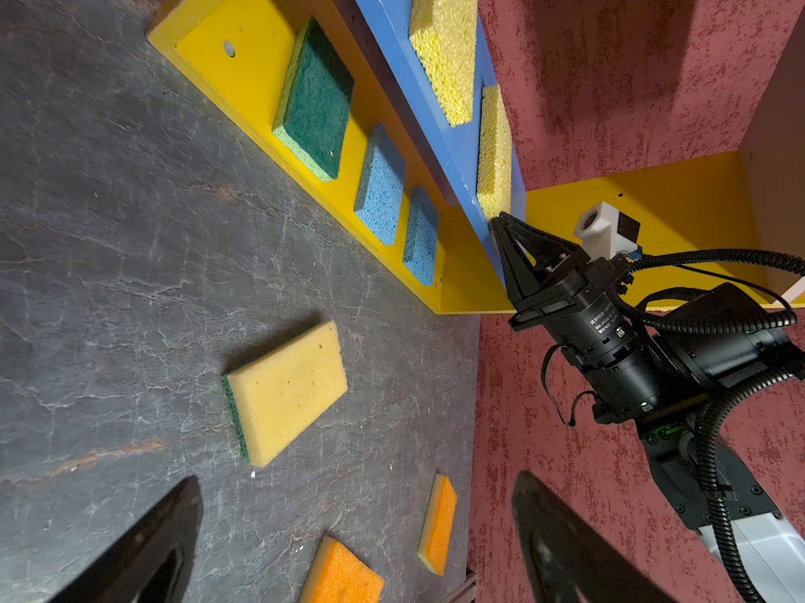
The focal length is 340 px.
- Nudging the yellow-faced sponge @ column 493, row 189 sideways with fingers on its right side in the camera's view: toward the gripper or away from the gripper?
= toward the gripper
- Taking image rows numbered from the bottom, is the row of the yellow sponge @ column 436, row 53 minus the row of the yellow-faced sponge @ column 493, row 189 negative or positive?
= positive
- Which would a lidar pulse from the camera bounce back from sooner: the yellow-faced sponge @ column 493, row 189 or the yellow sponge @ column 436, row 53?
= the yellow sponge
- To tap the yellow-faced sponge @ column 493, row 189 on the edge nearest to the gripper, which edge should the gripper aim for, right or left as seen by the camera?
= left
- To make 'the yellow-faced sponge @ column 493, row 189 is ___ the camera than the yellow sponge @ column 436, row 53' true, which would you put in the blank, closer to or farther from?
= farther from
